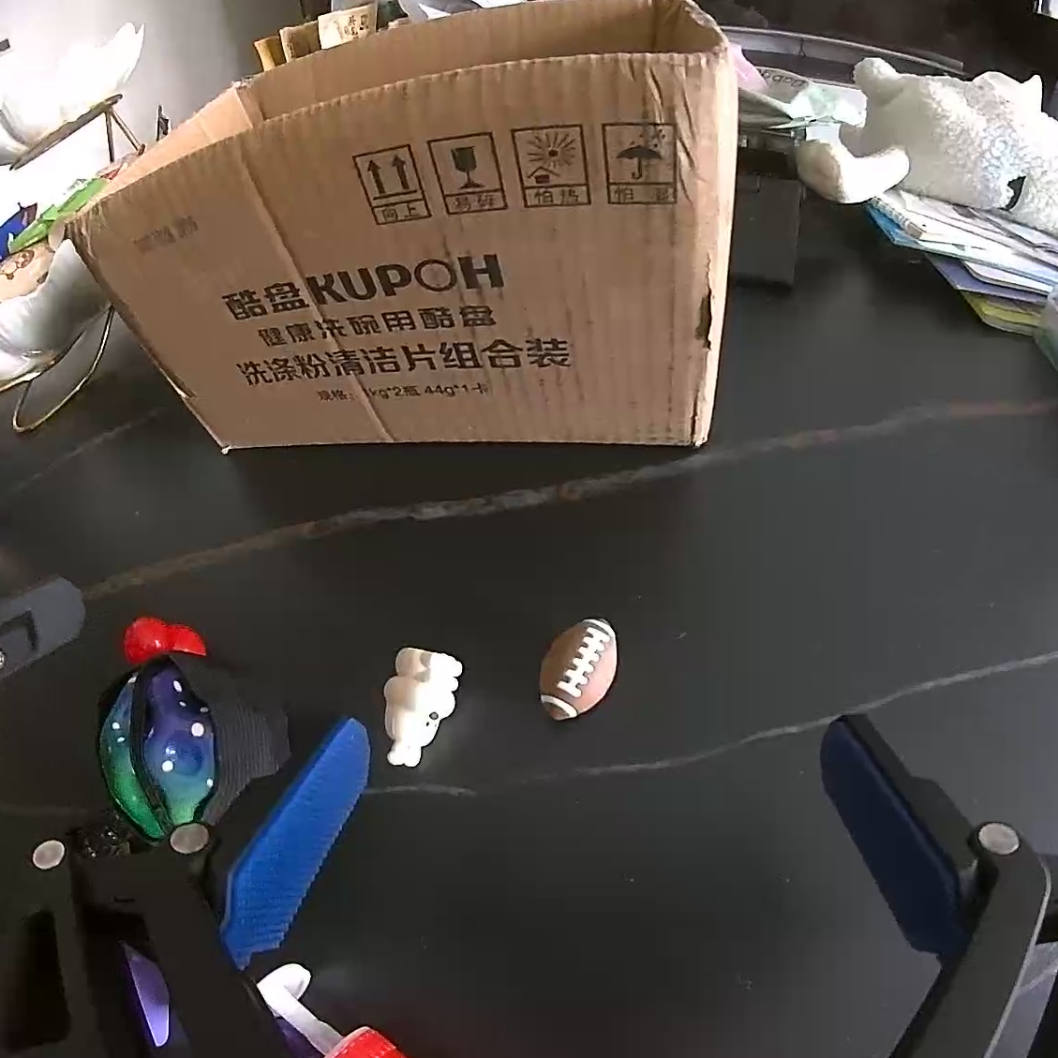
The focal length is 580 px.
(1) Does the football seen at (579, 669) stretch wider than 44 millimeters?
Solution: no
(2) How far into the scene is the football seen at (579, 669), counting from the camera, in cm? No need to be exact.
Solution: 16 centimeters
